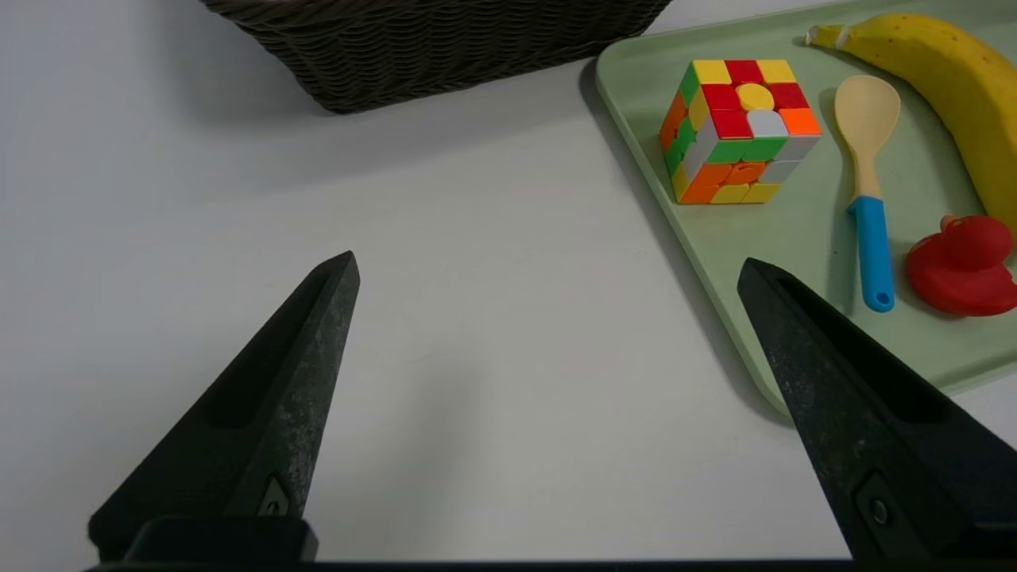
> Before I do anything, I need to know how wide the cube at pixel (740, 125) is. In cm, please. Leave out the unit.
8.6
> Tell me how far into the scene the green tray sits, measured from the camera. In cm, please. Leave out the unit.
29.2
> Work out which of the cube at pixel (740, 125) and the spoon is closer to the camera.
cube
